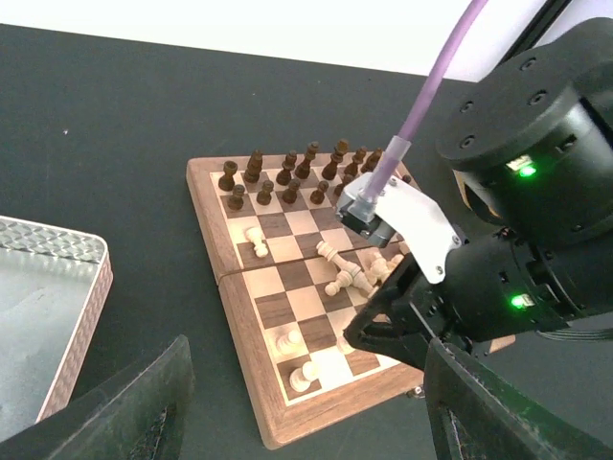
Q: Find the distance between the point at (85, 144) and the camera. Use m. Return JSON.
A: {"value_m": 0.397}
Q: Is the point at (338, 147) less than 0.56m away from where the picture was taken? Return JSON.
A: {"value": true}
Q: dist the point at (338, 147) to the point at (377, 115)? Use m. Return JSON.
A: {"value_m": 0.240}
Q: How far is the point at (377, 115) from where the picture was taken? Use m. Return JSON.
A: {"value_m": 0.622}
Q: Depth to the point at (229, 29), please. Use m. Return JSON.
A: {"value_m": 0.592}
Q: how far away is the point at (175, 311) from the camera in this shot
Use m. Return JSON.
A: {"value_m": 0.326}
